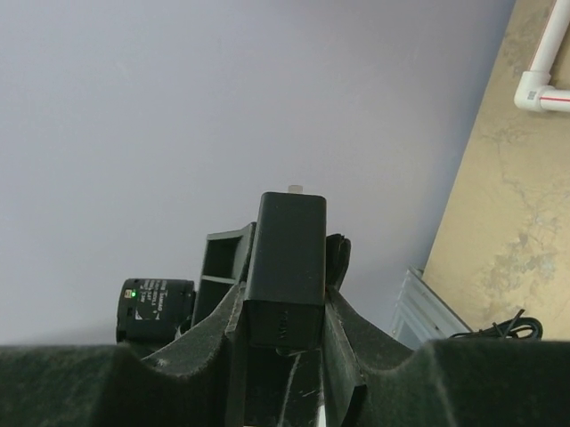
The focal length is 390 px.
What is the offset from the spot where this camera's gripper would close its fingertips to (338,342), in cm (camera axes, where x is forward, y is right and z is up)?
(-6.2, 1.1, -0.1)

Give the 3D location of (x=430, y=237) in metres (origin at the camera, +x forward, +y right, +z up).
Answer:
(0.749, 0.285, -0.048)

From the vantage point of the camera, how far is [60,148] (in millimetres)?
573

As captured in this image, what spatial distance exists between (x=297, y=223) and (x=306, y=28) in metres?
0.531

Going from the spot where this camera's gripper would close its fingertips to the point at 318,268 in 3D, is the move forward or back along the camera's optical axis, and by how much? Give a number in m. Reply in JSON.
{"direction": "back", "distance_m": 0.024}

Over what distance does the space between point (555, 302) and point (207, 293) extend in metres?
0.447

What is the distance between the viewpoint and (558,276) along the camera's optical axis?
46.1 cm

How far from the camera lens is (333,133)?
64.4 cm

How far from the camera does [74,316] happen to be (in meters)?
0.669

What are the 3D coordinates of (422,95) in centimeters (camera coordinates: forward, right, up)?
(65.0, 23.3, 19.9)

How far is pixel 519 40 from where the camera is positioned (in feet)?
1.857

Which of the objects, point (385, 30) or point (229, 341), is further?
point (385, 30)

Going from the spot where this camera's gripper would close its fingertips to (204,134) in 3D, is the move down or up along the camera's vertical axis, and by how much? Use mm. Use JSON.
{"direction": "up", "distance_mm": 151}

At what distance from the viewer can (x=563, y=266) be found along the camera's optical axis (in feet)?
1.499

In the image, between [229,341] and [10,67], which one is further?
[10,67]

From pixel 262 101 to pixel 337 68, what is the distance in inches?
5.15

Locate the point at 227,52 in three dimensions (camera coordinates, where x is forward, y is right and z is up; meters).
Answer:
(0.574, -0.085, 0.239)

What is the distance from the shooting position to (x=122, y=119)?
1.893 feet

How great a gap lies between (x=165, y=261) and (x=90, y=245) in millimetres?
121

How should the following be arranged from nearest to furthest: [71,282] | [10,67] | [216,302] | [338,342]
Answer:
[338,342]
[216,302]
[10,67]
[71,282]

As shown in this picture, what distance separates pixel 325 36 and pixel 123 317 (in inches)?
19.75

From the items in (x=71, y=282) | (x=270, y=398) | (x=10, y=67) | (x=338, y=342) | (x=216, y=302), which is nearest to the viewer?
(x=338, y=342)

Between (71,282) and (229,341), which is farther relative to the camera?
(71,282)

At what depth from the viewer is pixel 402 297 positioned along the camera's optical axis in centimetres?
77.8

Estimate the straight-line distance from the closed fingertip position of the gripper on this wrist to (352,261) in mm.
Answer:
605

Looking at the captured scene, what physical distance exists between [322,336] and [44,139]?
0.589 metres

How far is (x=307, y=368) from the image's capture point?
0.191m
